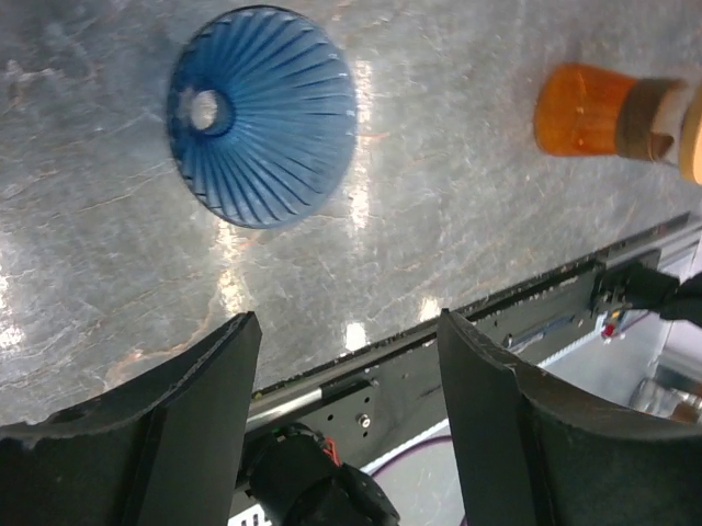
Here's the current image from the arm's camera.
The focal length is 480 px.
How far to go forward till I'm level with the orange carafe (meters)? Answer in JSON.
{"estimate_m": 0.313}
Which way is the orange carafe from the fingertips, left or right, and how far (meters)? Answer in JSON. Positive means left.
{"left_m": -0.215}
